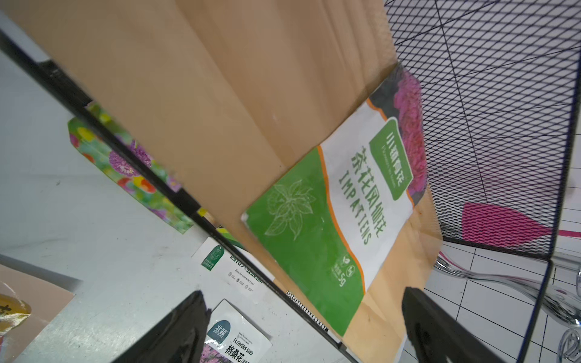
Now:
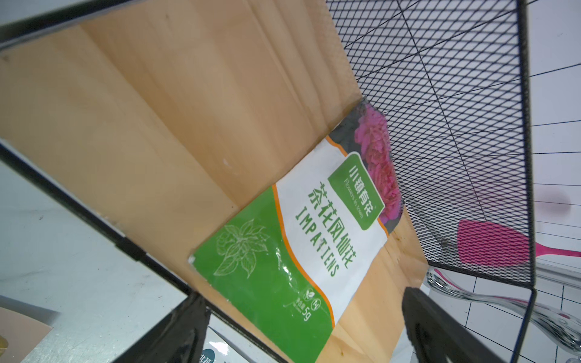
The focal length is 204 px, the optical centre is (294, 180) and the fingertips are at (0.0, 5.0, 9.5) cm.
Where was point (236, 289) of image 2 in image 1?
[283, 250]
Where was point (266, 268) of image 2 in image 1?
[311, 231]
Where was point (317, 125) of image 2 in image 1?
[357, 87]
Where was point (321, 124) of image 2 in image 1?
[361, 87]
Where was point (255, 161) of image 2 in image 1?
[305, 118]
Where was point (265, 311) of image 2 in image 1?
[307, 274]
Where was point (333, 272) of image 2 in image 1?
[366, 240]
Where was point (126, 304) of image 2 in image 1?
[145, 274]
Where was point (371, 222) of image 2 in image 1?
[401, 192]
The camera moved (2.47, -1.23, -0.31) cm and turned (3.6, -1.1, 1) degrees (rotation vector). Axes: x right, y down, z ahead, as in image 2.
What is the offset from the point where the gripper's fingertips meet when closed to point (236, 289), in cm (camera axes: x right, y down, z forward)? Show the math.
Same point in image 1: (283, 250)
Lens distortion: small
With the camera's turn undone = (283, 250) rotated by (-3.6, 1.1, -1) degrees = (288, 265)
Disparity in x = 288 - 236 = 52 px
Pixels from centre = 288 - 294 = -6 px
Depth = (focal length * move right - pixels from centre * move ahead) / disparity = (204 * 2.47 - (-6) * (-0.31)) / 52 = (503.88 - 1.86) / 52 = 502.02 / 52 = 9.7 cm
Right of the camera ≈ -2.8 cm
Down from the camera ≈ 4.9 cm
From the fingertips = (right, down, depth) - fingertips = (-2.8, 4.9, 9.7) - (0.0, 5.0, 9.5) = (-2.8, -0.1, 0.2) cm
Between the fingers? maybe
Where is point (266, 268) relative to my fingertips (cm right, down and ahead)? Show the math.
Same point in image 1: (311, 231)
Lens distortion: small
With the camera's turn undone = (311, 231) rotated by (-3.6, 1.1, -1) degrees = (316, 245)
Disparity in x = 316 - 266 = 50 px
Pixels from centre = 316 - 294 = 22 px
Depth = (focal length * move right - pixels from centre * move ahead) / disparity = (204 * 2.47 - 22 * (-0.31)) / 50 = (503.88 - (-6.82)) / 50 = 510.7 / 50 = 10.2 cm
Right of the camera ≈ -1.4 cm
Down from the camera ≈ 4.1 cm
From the fingertips = (right, down, depth) - fingertips = (-1.4, 4.1, 10.2) - (0.0, 5.0, 9.5) = (-1.4, -0.9, 0.7) cm
Between the fingers? maybe
